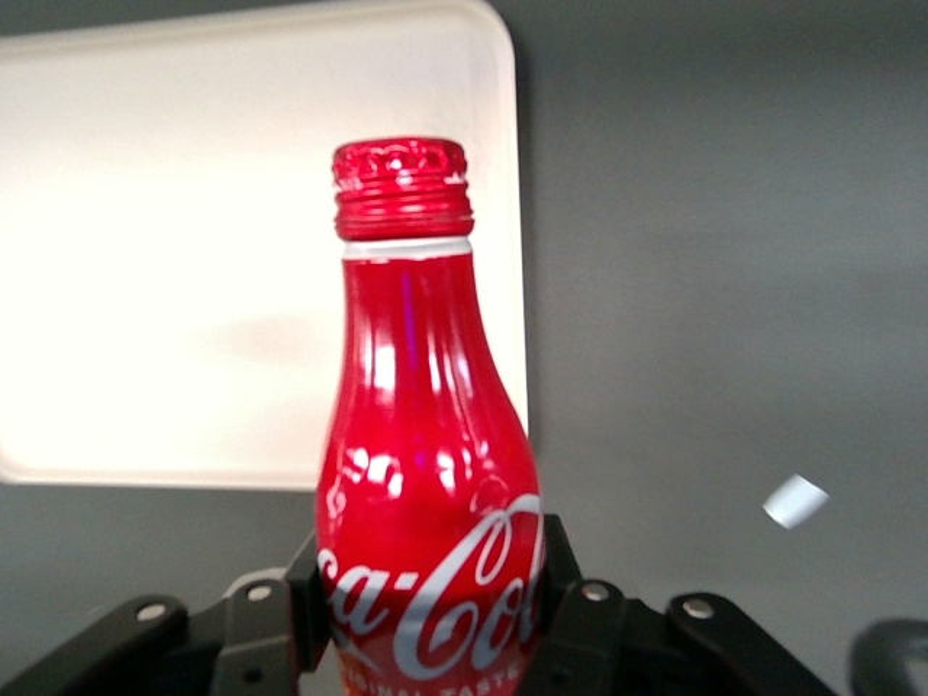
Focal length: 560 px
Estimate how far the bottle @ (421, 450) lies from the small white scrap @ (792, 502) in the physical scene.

I get 29.3 cm.

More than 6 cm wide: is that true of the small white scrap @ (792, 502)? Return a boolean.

False

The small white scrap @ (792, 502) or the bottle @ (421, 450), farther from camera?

That's the small white scrap.

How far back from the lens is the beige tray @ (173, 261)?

The camera is 32.7 cm from the beige tray @ (173, 261).

